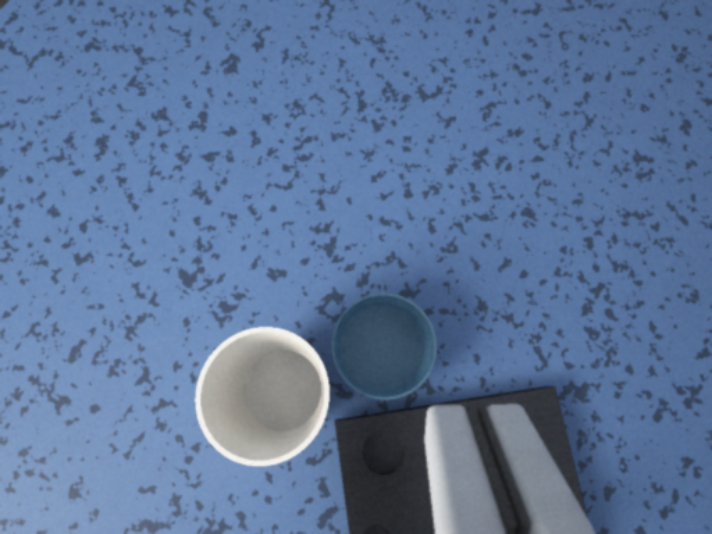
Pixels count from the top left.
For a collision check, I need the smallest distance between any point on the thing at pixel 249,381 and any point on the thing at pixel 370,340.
0.8 centimeters
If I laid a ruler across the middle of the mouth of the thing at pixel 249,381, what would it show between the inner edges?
6.1 centimeters
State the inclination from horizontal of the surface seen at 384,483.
0°
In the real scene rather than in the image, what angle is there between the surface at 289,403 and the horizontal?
0°
